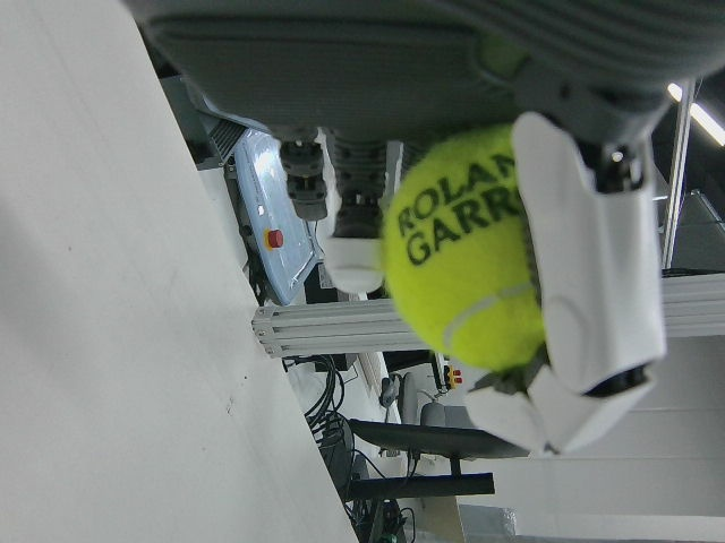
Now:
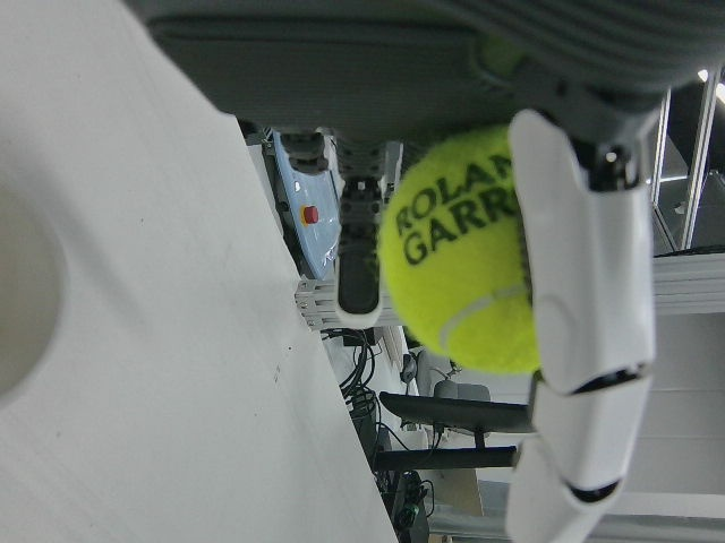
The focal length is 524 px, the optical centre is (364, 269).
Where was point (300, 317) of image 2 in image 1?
[258, 344]
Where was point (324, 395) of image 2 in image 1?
[286, 424]
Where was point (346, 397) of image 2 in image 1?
[313, 425]
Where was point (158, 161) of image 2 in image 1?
[90, 187]
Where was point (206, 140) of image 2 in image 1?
[149, 165]
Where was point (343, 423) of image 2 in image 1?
[308, 452]
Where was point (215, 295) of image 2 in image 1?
[157, 325]
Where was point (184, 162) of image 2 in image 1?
[121, 187]
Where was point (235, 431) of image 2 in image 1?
[178, 467]
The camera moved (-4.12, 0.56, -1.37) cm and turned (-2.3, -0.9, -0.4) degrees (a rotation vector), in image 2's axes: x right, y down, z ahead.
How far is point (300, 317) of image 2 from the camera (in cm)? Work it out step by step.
In image 1: (258, 344)
Lens distortion: small
Corrected for the turn = (258, 344) rotated by (2.3, 0.9, 0.4) degrees = (267, 322)
Parallax in x = 267 - 300 = -33 px
Pixels from centre = 267 - 364 = -97 px
Depth = (focal length * move right - pixels from centre * move ahead) / parallax = (524 * (-4.12) - (-97) * (-1.37)) / (-33) = (-2158.88 - 132.89) / (-33) = -2291.77 / (-33) = 69.4 cm
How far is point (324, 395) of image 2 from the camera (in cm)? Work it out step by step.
In image 1: (286, 424)
Lens distortion: small
Corrected for the turn = (286, 424) rotated by (2.3, 0.9, 0.4) degrees = (294, 401)
Parallax in x = 294 - 324 = -30 px
Pixels from centre = 294 - 364 = -70 px
Depth = (focal length * move right - pixels from centre * move ahead) / parallax = (524 * (-4.12) - (-70) * (-1.37)) / (-30) = (-2158.88 - 95.9) / (-30) = -2254.78 / (-30) = 75.2 cm
